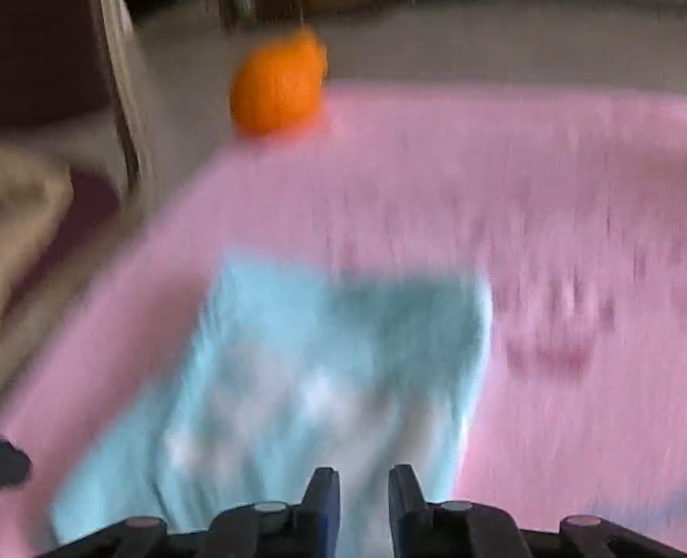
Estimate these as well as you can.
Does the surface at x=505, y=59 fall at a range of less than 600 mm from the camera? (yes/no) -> No.
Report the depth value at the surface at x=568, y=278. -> Around 253 mm.
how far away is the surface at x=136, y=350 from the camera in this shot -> Around 296 mm.
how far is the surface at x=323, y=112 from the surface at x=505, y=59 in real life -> Around 883 mm.
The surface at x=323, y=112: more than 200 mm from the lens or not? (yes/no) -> Yes.
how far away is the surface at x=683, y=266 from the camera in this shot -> Around 240 mm.
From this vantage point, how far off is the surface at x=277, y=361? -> Around 255 mm.
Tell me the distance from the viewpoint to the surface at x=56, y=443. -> Around 267 mm.
